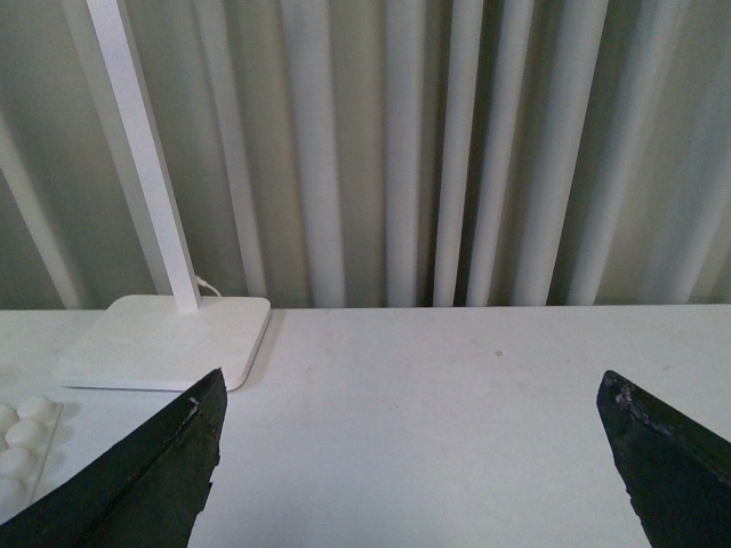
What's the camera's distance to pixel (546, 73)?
about 484 millimeters
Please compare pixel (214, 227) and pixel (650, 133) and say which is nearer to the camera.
pixel (650, 133)
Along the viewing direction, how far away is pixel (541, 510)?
about 346 millimeters
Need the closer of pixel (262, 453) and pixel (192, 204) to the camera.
pixel (262, 453)
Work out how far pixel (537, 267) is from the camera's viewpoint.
about 580 millimeters
